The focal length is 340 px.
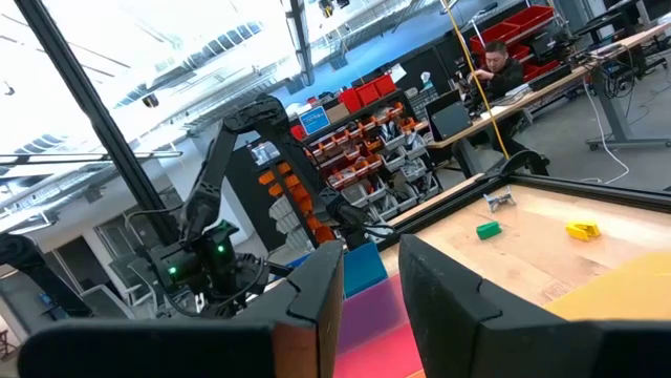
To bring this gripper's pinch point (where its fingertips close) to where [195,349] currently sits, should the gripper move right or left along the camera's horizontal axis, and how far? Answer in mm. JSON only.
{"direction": "left", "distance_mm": 25}

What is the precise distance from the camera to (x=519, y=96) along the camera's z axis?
2.51 metres

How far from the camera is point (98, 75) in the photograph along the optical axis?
3.56m

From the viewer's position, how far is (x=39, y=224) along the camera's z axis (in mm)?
4226

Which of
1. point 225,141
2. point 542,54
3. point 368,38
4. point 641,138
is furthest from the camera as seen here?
point 368,38

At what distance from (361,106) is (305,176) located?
5.633 ft

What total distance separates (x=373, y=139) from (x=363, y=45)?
2732 mm

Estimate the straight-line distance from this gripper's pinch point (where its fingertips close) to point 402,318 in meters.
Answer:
0.39

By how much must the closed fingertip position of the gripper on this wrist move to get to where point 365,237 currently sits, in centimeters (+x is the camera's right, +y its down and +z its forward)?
(5.5, 8.9, 67.6)

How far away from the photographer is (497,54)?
113.04 inches

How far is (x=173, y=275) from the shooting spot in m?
0.56

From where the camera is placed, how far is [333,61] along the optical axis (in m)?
4.68

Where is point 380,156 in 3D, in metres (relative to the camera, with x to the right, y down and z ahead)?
(0.301, -0.237, 2.370)

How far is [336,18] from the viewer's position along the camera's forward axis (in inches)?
167.76

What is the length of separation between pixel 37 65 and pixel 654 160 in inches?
195.42

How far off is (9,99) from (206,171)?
376.8 centimetres

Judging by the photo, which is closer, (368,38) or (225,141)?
(225,141)

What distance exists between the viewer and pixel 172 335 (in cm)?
3.5

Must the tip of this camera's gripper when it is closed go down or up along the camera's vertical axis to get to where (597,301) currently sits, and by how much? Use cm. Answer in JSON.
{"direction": "down", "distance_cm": 7.0}

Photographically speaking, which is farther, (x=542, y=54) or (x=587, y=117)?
(x=587, y=117)

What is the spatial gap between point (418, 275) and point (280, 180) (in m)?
2.72

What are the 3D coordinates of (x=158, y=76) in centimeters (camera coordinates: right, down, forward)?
(-197.3, -127.2, 373.8)

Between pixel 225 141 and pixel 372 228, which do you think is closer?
pixel 225 141

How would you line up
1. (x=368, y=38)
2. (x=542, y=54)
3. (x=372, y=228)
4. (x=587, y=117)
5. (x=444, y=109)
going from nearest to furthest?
(x=372, y=228), (x=444, y=109), (x=542, y=54), (x=587, y=117), (x=368, y=38)

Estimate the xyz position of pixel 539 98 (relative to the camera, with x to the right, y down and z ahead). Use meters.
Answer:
(1.397, -0.639, 2.323)

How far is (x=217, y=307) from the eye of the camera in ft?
2.04

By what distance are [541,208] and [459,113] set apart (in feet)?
6.20
